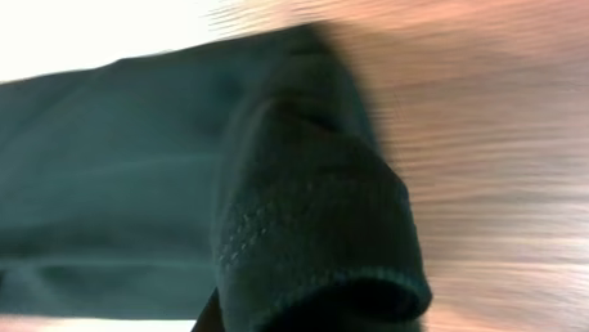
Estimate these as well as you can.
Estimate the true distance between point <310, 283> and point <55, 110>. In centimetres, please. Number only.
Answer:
21
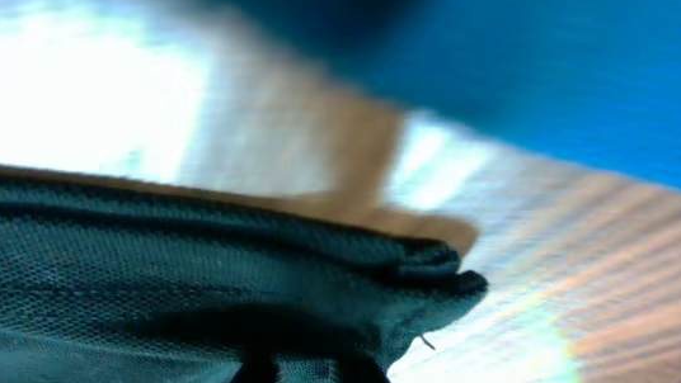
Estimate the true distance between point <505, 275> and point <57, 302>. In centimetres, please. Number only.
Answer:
8
